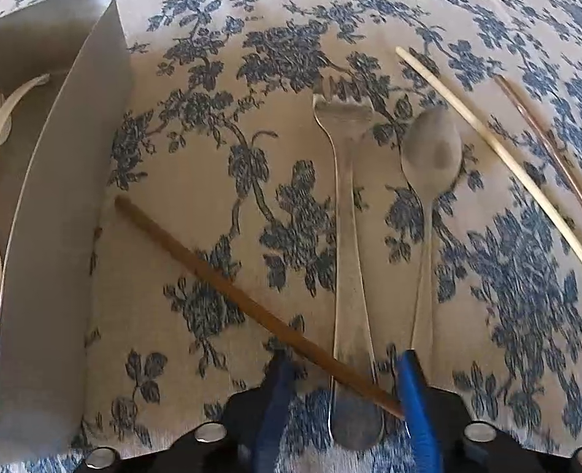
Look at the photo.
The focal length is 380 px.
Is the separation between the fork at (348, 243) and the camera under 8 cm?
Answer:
no
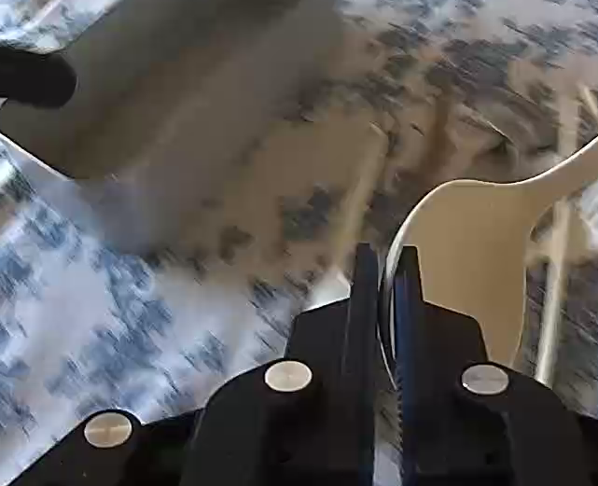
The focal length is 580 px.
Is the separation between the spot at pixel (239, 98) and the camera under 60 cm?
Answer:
yes
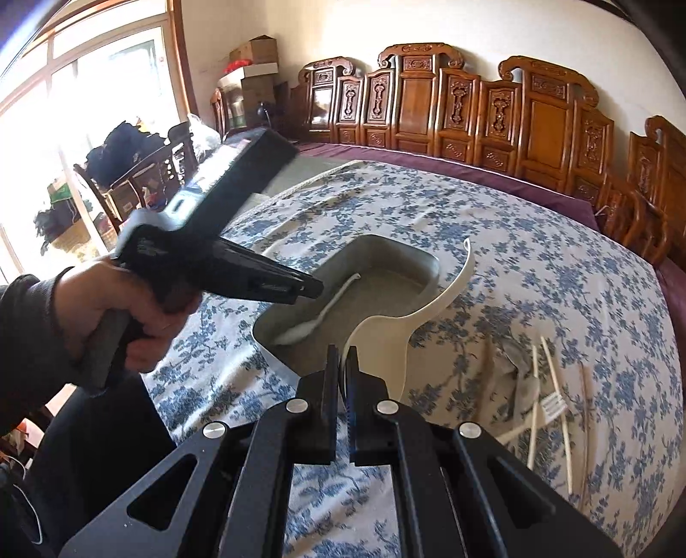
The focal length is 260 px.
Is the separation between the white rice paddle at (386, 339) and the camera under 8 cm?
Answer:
no
